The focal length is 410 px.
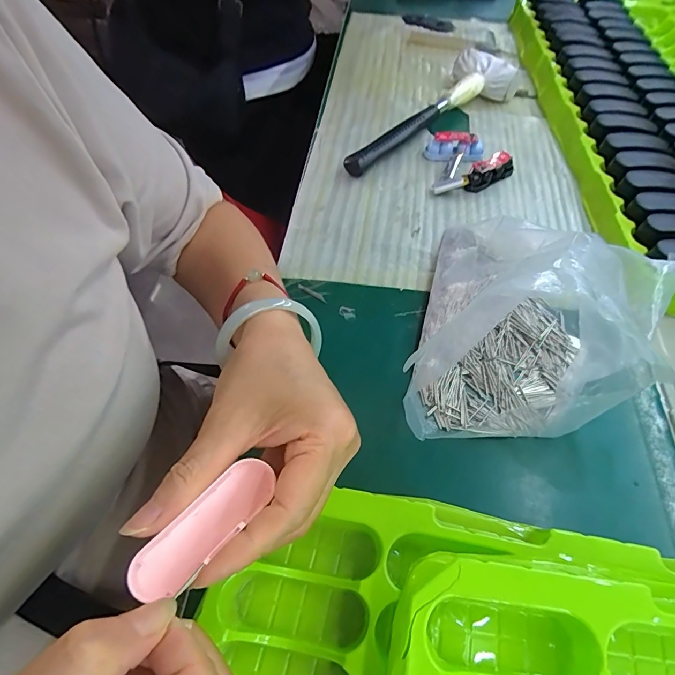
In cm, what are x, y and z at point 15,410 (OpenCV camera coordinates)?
(-14.0, 3.4, 19.7)

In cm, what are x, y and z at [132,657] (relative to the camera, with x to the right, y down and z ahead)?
(-6.6, 10.5, 13.4)

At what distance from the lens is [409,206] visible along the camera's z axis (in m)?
0.400

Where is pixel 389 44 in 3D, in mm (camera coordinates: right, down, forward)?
(77, -399, 598)

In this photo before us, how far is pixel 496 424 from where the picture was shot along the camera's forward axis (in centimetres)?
26.2

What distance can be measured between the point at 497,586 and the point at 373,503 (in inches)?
2.87

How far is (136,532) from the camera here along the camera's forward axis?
16.1 centimetres

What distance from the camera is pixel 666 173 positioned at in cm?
35.4

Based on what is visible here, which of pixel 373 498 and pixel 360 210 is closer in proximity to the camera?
pixel 373 498

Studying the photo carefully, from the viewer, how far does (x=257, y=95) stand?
2.421 feet

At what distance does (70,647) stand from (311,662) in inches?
4.62

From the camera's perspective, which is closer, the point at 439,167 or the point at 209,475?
the point at 209,475

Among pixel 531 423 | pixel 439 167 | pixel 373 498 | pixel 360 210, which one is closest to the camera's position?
pixel 373 498

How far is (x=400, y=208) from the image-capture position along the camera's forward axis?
0.399 metres

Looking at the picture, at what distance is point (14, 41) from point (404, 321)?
24.6cm

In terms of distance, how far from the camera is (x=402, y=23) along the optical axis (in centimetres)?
64.0

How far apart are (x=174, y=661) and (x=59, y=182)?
0.204 meters

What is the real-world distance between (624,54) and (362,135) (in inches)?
13.73

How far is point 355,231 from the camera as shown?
380 mm

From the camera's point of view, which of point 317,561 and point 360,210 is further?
point 360,210

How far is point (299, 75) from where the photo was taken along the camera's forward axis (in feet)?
2.561

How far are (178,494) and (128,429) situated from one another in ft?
0.409

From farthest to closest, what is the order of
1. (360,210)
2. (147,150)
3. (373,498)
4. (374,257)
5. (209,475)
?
1. (360,210)
2. (374,257)
3. (147,150)
4. (373,498)
5. (209,475)
